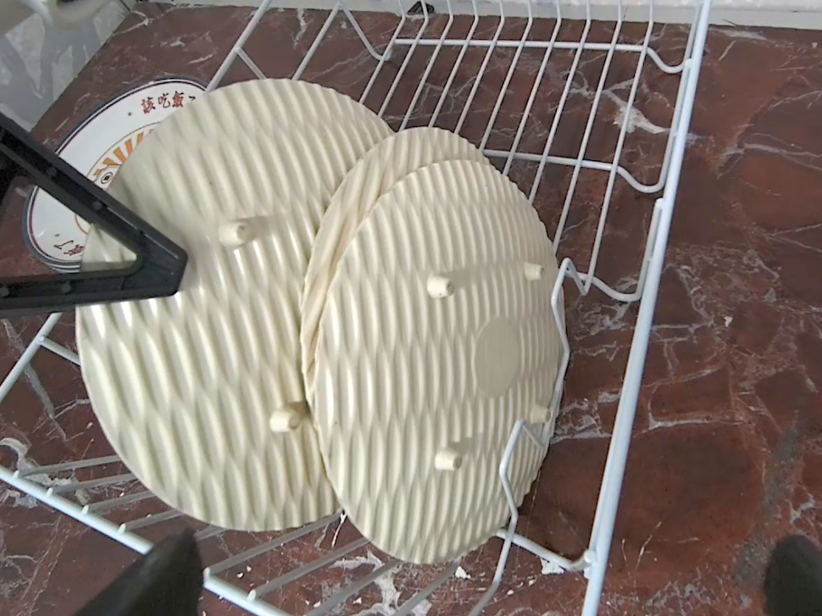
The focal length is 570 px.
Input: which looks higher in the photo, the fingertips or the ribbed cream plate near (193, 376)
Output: the ribbed cream plate near (193, 376)
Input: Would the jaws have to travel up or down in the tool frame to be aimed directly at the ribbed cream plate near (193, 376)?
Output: down
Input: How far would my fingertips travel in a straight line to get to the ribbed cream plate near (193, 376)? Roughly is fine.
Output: 147 mm
